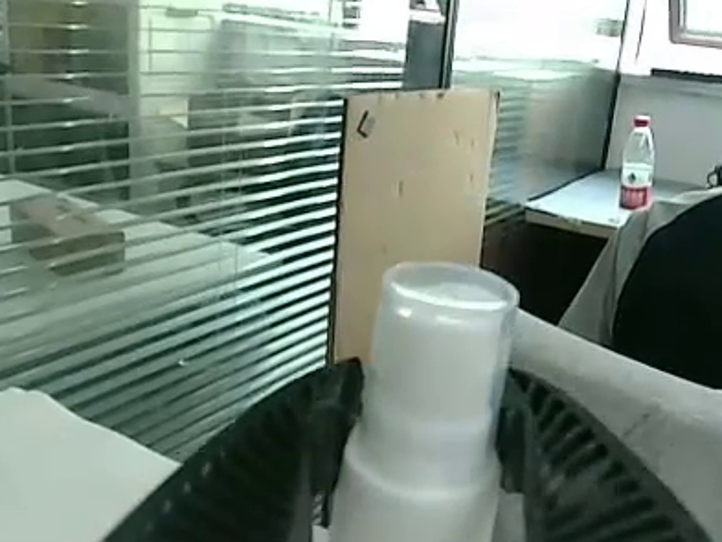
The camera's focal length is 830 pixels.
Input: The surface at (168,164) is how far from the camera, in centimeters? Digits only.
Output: 97.2
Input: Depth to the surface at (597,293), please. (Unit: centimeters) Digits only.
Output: 87.4
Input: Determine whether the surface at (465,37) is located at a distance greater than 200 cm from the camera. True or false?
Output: false
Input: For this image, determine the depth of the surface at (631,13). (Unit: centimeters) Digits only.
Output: 194.2
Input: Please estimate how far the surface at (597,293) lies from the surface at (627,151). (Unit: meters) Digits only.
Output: 0.761
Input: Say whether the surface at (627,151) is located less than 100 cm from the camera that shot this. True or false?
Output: false
